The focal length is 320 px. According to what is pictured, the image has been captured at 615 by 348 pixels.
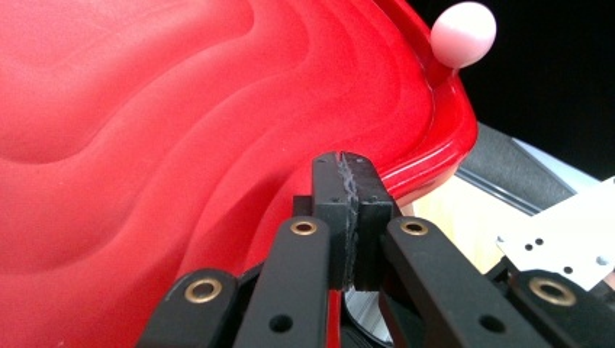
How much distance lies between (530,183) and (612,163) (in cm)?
26.4

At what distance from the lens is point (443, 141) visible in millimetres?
139

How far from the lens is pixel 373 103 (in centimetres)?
15.9

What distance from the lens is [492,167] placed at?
1.337 m

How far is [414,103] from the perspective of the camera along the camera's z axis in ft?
0.554

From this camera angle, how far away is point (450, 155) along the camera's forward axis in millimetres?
137

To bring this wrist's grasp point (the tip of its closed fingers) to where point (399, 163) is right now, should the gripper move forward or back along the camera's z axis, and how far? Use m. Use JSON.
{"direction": "forward", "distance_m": 0.022}

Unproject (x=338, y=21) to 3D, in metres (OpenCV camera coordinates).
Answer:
(0.018, -0.082, 0.169)

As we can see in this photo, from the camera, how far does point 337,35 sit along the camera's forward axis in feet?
0.541

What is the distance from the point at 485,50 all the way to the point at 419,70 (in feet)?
0.112

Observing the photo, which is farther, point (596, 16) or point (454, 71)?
point (596, 16)

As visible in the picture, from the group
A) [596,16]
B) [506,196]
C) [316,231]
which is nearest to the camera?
[316,231]

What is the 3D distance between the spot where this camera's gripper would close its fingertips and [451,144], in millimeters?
63

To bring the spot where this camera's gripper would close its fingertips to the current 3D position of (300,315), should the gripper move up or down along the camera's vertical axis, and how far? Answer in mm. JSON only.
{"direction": "down", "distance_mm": 16}

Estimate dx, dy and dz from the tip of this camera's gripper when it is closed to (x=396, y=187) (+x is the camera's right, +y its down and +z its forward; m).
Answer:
(0.026, -0.001, 0.016)

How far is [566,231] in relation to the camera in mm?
194

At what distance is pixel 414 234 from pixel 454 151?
0.083 m

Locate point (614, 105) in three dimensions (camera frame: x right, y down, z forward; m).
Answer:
(1.039, -0.230, 1.053)

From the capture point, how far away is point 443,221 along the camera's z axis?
49.8 centimetres

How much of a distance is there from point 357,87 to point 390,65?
0.029 m

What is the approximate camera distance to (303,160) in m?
0.131

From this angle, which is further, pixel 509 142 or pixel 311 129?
pixel 509 142

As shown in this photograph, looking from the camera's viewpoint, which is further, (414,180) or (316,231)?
(414,180)

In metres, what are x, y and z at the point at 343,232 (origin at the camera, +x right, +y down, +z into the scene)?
(0.009, 0.015, 0.080)

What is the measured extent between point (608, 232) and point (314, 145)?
0.184 metres

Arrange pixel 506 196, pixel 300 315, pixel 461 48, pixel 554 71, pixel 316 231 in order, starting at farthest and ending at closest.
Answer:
1. pixel 506 196
2. pixel 554 71
3. pixel 461 48
4. pixel 316 231
5. pixel 300 315

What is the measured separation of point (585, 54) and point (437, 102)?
1235 mm
